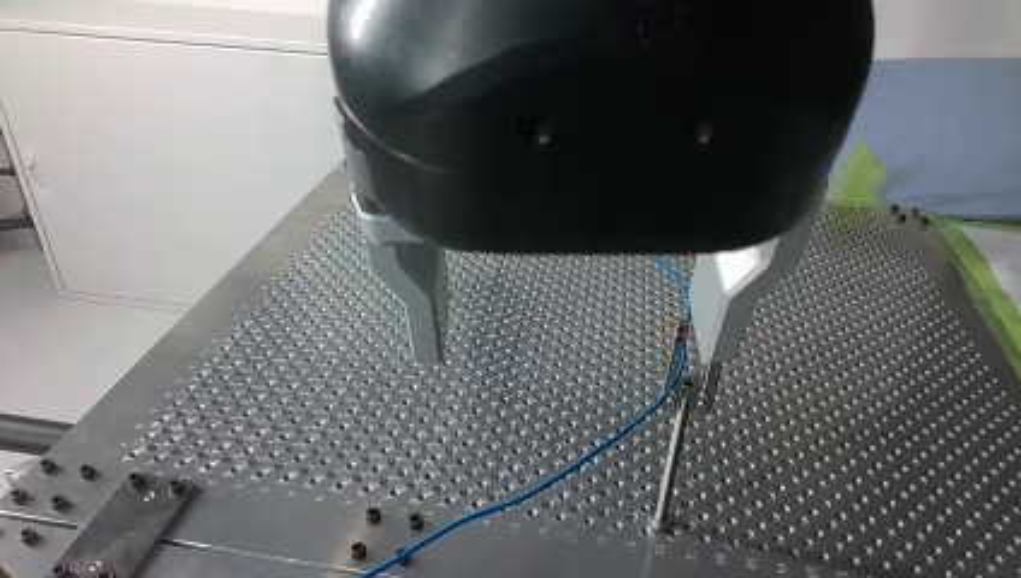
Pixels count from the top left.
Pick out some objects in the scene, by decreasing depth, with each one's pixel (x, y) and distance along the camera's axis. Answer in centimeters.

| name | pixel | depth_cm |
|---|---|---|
| white cabinet | [150, 167] | 171.8 |
| blue cloth | [947, 133] | 116.6 |
| green tape | [860, 179] | 101.8 |
| green tape | [990, 299] | 80.7 |
| metal bar | [18, 434] | 60.2 |
| silver metal rod | [661, 521] | 51.2 |

